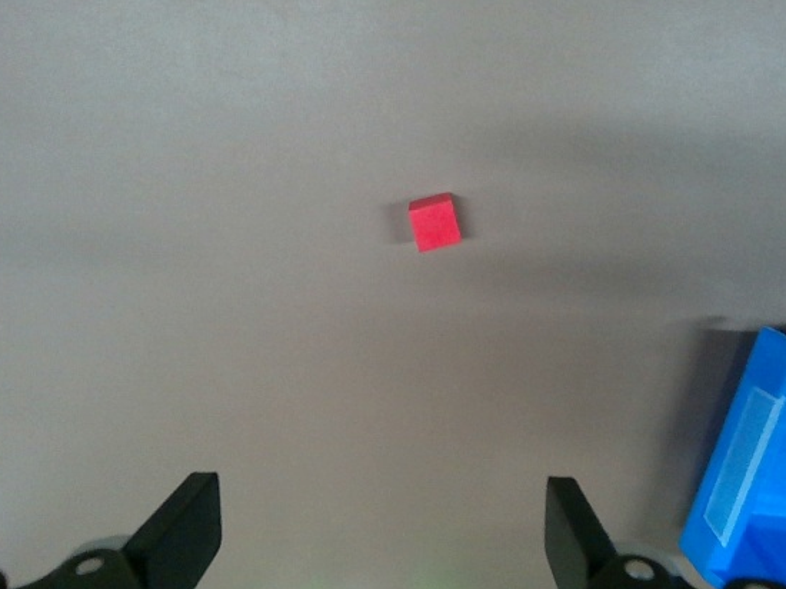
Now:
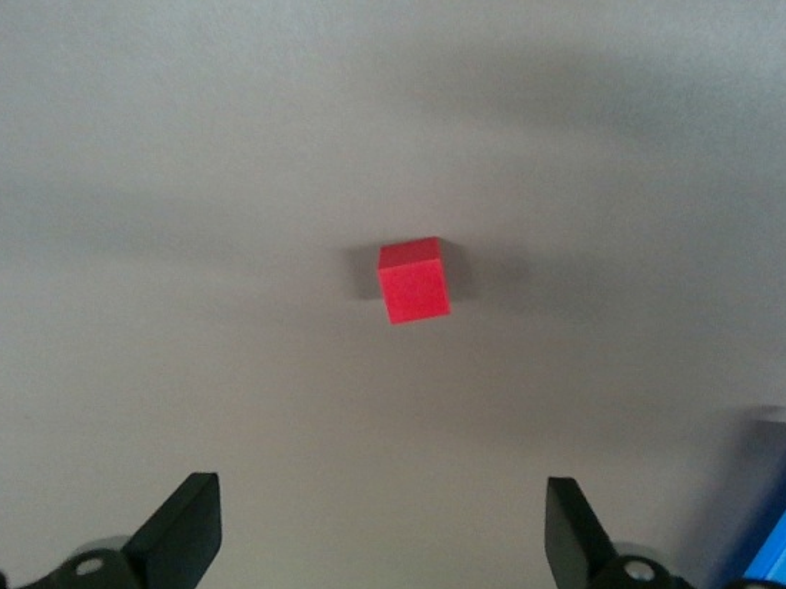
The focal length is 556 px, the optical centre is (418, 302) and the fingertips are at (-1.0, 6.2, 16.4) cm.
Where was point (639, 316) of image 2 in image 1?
[607, 249]
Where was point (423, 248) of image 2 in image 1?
[440, 197]
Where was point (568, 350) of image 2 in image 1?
[555, 277]
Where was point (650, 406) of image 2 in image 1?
[624, 322]
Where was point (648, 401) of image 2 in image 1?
[621, 317]
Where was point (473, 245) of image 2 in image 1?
[478, 198]
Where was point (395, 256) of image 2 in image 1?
[419, 203]
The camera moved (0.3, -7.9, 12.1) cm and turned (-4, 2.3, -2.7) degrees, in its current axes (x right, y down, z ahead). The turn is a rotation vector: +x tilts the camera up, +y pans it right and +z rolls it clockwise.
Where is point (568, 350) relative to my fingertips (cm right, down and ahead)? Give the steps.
Match in image 1: (555, 277)
Lens distortion: small
With the camera's turn undone = (555, 277) rotated by (4, -2.3, 2.7) degrees = (534, 244)
Shift in y = 244 − 350 = -106 px
Pixels from centre = 244 − 302 = -58 px
Depth = (focal length × move down − pixels from centre × move ahead) / shift = (556 × (-7.9) − (-58) × 12.1) / (-106) = (-4392.4 − (-701.8)) / (-106) = -3690.6 / (-106) = 34.8 cm
Right of the camera = (x − centre x) × depth / focal length = (568 − 418) × 34.8 / 556 = 9.4 cm
Down from the camera = (y − centre y) × depth / focal length = (350 − 302) × 34.8 / 556 = 3.0 cm
Offset = (right, down, depth) − fingertips = (9.4, 3.0, 34.8) − (-1.0, 6.2, 16.4) = (10.4, -3.2, 18.4) cm
Between the fingers? no
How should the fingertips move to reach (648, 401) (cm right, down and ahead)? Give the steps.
Match in image 1: (621, 317)
Lens distortion: small
With the camera's turn undone = (621, 317) rotated by (4, -2.3, 2.7) degrees = (596, 287)
Shift in y = 287 − 401 = -114 px
Pixels from centre = 287 − 302 = -15 px
Depth = (focal length × move down − pixels from centre × move ahead) / shift = (556 × (-7.9) − (-15) × 12.1) / (-114) = (-4392.4 − (-181.5)) / (-114) = -4210.9 / (-114) = 36.9 cm
Right of the camera = (x − centre x) × depth / focal length = (648 − 418) × 36.9 / 556 = 15.3 cm
Down from the camera = (y − centre y) × depth / focal length = (401 − 302) × 36.9 / 556 = 6.6 cm
Offset = (right, down, depth) − fingertips = (15.3, 6.6, 36.9) − (-1.0, 6.2, 16.4) = (16.3, 0.4, 20.5) cm
Between the fingers? no
